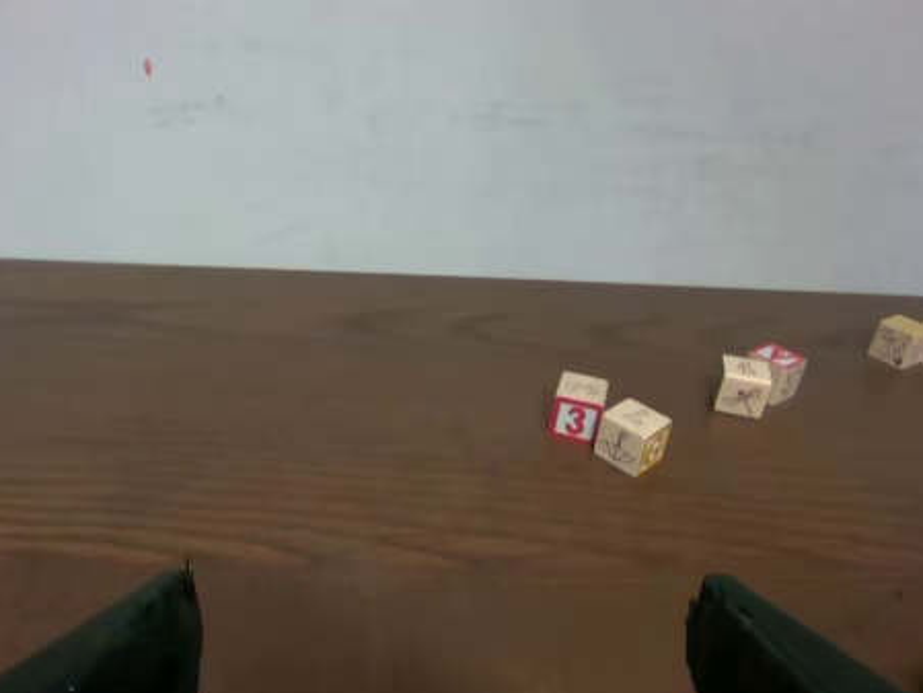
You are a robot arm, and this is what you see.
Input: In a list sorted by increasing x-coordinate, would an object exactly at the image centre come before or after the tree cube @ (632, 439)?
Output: before
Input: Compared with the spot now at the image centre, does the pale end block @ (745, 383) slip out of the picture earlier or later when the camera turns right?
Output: later
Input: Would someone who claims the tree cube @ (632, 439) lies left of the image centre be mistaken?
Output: yes
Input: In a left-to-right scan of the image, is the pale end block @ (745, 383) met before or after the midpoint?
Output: after
